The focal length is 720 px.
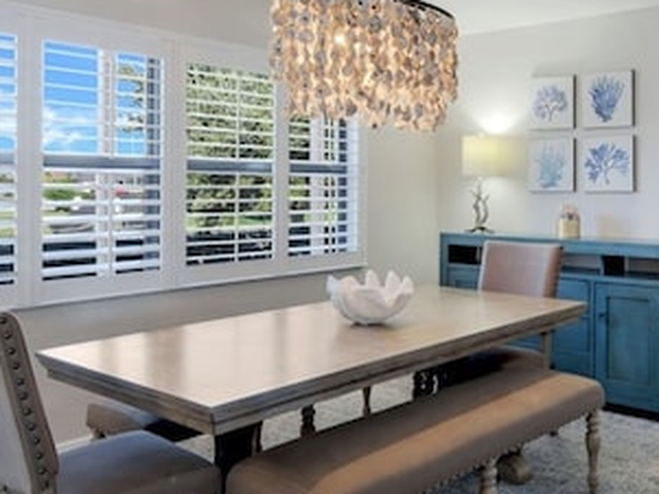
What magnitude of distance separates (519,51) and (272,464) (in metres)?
3.53

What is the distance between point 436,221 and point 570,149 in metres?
1.26

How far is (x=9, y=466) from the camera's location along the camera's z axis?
215 cm

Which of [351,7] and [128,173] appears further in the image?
[128,173]

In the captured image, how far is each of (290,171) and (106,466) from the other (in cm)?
243

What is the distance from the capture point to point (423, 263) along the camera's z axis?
534cm

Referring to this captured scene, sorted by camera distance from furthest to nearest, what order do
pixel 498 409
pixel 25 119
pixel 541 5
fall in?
pixel 541 5
pixel 25 119
pixel 498 409

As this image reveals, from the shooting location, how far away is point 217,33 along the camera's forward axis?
412 centimetres

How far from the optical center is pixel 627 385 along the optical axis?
12.8 ft

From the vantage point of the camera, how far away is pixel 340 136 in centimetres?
472

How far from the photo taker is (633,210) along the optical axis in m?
4.25

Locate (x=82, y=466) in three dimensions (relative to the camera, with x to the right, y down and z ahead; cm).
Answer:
(-69, 63, 234)

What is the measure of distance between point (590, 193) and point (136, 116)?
107 inches

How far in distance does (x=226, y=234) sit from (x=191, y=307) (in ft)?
1.41

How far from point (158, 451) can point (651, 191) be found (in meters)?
3.17

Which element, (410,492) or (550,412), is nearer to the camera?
(410,492)

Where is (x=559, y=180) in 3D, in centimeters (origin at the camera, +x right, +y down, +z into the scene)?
(153, -44, 458)

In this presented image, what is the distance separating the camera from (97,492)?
2.18 metres

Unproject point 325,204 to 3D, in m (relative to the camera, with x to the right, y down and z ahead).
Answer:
(-0.01, -0.28, 4.67)

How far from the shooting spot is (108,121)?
12.3ft

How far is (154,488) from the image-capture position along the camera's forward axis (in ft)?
7.33

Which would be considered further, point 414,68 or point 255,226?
point 255,226

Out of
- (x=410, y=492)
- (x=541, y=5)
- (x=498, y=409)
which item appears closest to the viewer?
(x=410, y=492)
